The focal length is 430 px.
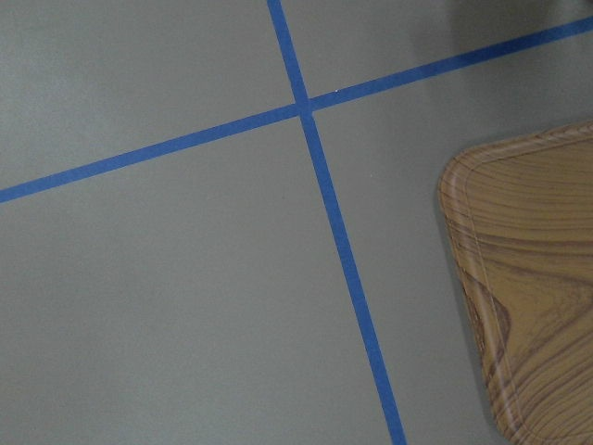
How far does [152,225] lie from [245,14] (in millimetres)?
180

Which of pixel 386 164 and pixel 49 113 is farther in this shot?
pixel 49 113

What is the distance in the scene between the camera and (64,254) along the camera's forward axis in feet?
1.104

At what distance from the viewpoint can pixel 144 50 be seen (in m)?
0.339

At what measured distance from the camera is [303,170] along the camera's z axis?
1.070ft

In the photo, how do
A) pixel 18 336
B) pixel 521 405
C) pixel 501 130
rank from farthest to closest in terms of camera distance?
pixel 18 336
pixel 501 130
pixel 521 405

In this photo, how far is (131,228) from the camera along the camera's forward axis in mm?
334

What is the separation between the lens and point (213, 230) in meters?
0.329

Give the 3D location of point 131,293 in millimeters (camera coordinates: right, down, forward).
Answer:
(-127, 53, 331)

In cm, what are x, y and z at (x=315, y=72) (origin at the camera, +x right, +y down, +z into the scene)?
(1.5, -11.6, 32.9)

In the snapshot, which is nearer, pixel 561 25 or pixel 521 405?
pixel 521 405

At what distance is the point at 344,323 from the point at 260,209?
0.345 ft

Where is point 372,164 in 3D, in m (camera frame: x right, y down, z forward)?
(0.057, -0.045, 0.322)

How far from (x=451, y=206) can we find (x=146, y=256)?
23.1cm

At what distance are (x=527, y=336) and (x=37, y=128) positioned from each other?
400 mm

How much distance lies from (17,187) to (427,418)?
361 mm

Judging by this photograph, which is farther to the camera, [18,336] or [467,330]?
[18,336]

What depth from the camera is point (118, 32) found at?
34.2cm

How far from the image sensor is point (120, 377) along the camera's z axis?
0.329 m

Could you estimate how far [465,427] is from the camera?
30.9 cm

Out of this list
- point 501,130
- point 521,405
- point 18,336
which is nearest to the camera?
point 521,405

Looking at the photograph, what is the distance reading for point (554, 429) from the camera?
293mm

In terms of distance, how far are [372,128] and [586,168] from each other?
15.2 centimetres
